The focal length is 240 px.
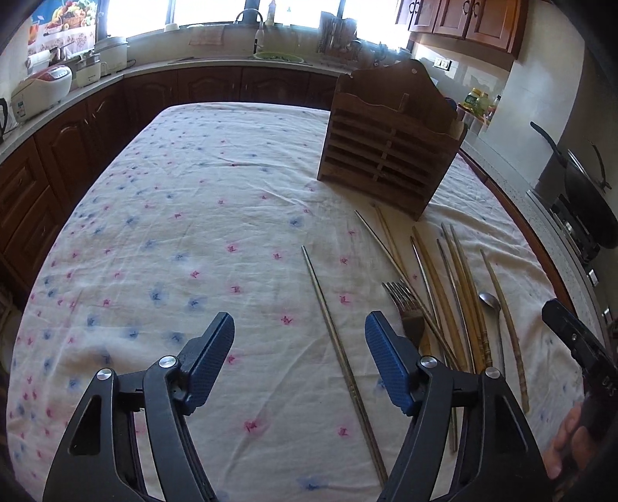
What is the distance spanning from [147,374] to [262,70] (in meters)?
1.321

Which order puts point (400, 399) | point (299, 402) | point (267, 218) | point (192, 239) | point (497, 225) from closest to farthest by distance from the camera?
point (400, 399) < point (299, 402) < point (192, 239) < point (267, 218) < point (497, 225)

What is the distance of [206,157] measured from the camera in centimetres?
28.7

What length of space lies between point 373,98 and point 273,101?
1.080 m

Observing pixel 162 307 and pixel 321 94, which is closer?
pixel 162 307

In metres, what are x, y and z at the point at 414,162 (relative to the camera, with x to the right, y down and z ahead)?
(0.129, -0.101, 0.227)

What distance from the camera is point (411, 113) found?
0.763ft

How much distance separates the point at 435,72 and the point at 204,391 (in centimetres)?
199.8

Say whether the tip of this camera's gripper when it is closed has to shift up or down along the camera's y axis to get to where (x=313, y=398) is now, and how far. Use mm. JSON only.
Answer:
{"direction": "down", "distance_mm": 56}

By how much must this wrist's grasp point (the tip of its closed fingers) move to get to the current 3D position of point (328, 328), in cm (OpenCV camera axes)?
(2.2, 1.9, 3.4)

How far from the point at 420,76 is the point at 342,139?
0.450ft

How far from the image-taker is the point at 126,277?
0.158 meters

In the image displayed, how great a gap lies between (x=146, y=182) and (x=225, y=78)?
43.52 inches

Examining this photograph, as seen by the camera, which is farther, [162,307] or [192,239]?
[192,239]

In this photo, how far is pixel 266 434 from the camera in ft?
0.364

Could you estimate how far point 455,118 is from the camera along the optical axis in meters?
0.211

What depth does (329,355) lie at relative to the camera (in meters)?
0.152

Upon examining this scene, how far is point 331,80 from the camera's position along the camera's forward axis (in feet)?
3.314

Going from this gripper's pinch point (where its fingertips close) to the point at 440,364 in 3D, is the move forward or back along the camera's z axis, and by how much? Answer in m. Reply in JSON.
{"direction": "back", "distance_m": 0.062}

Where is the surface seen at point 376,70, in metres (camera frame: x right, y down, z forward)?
(0.096, -0.223, 0.216)

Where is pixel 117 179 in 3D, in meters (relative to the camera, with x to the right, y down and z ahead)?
(-0.234, -0.096, 0.234)

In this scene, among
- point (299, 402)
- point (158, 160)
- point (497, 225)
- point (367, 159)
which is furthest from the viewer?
point (497, 225)

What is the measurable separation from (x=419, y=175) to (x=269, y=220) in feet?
0.574

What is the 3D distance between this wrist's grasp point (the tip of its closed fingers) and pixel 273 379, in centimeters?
4.7

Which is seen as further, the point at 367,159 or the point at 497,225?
the point at 497,225

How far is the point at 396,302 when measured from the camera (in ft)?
0.619

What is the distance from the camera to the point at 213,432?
0.345 feet
